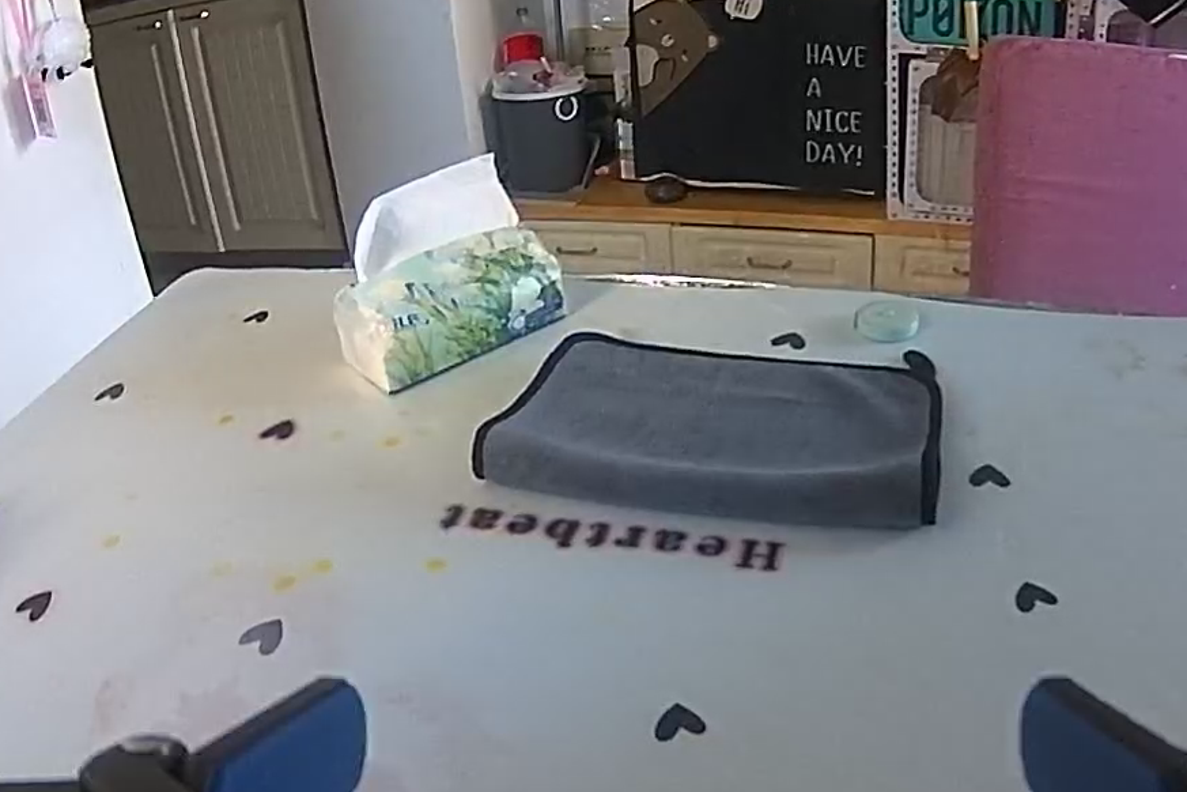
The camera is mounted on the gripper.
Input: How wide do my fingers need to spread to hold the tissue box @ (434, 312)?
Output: 4 inches.
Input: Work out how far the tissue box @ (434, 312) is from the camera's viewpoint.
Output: 30 inches.
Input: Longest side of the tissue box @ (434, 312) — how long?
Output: 8 inches.
